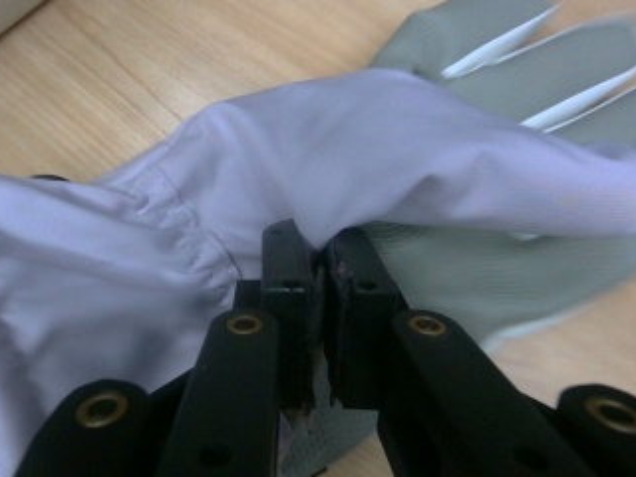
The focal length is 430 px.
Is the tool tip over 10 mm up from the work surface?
yes
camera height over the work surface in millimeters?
about 141 mm
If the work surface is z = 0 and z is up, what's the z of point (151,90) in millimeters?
about 0 mm
